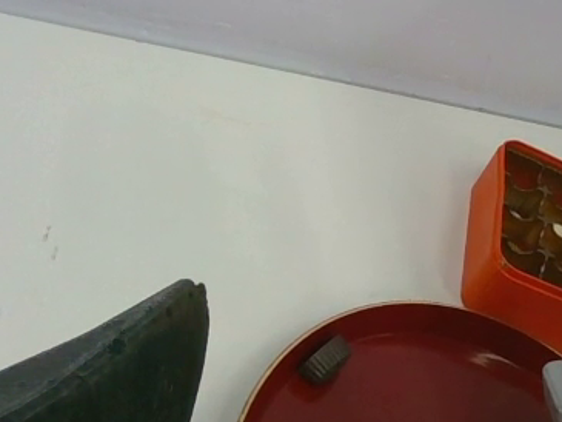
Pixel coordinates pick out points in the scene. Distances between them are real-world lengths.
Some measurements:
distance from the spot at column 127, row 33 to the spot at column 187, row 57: 65 millimetres
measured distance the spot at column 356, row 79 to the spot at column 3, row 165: 373 millimetres
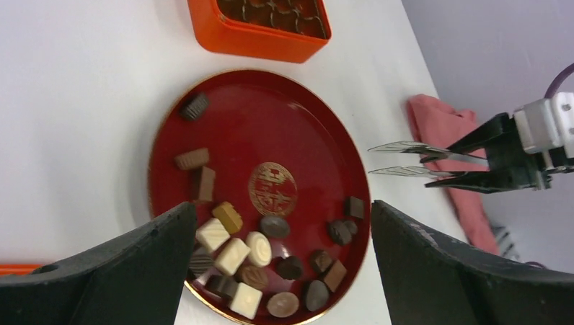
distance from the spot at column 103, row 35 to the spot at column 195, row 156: 154 millimetres
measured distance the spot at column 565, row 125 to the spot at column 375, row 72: 385 millimetres
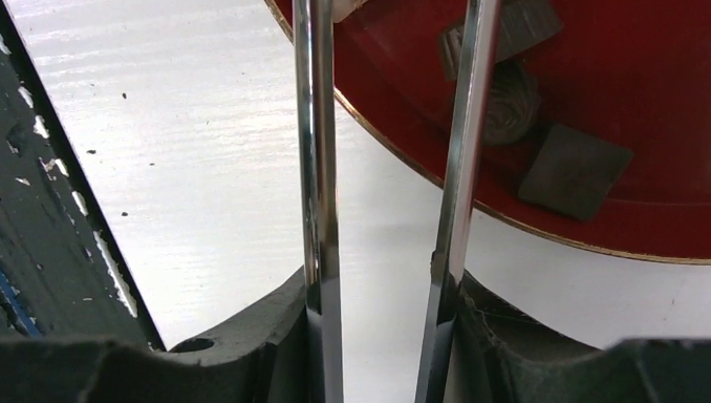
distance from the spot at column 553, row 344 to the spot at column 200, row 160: 154 millimetres
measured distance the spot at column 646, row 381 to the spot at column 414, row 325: 177 millimetres
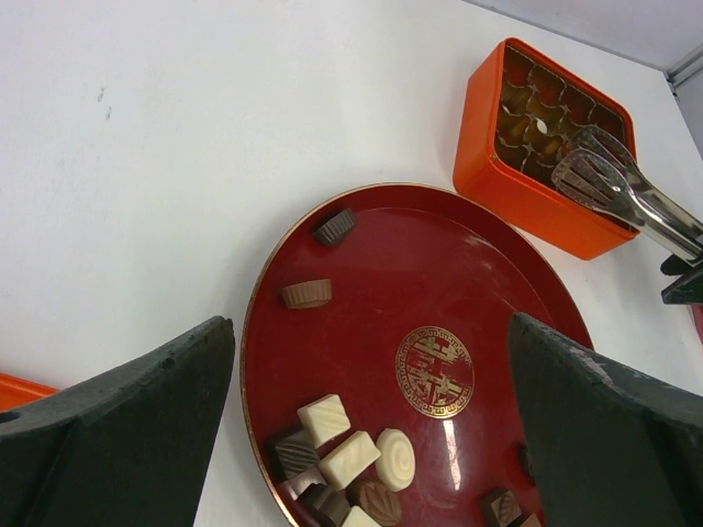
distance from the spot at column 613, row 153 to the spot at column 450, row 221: 151 millimetres
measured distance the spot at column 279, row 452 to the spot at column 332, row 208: 174 millimetres
